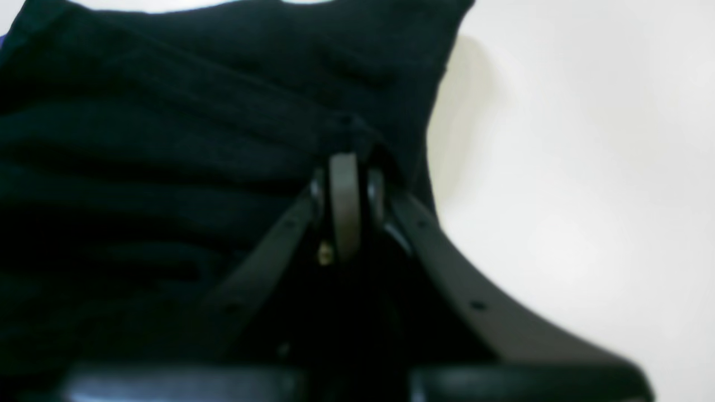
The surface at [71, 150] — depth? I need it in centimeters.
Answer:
Approx. 13.8 cm
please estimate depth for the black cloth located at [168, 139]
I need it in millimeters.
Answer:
Approx. 140 mm
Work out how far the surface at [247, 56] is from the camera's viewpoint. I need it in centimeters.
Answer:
Approx. 14.2 cm
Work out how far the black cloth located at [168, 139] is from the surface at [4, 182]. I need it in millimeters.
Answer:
Approx. 73 mm
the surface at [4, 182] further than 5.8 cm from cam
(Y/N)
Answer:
Y
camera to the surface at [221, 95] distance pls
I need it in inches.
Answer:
Approx. 5.6 in
